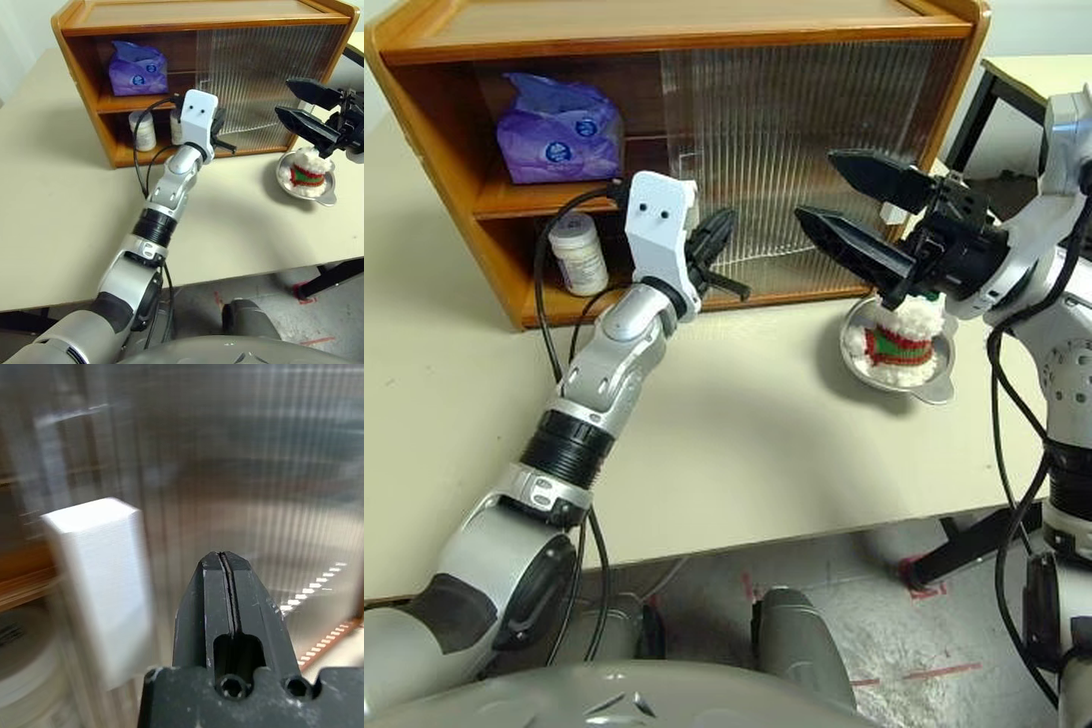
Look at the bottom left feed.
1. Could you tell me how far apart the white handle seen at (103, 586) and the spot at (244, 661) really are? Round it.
5 centimeters.
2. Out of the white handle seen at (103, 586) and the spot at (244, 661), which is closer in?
The spot at (244, 661).
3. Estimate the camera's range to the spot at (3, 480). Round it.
11 centimeters.
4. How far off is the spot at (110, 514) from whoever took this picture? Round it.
9 centimeters.
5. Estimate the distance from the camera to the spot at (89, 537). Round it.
9 centimeters.
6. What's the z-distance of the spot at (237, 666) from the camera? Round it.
7 centimeters.
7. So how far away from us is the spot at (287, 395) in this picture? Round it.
13 centimeters.
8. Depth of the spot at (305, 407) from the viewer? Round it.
14 centimeters.
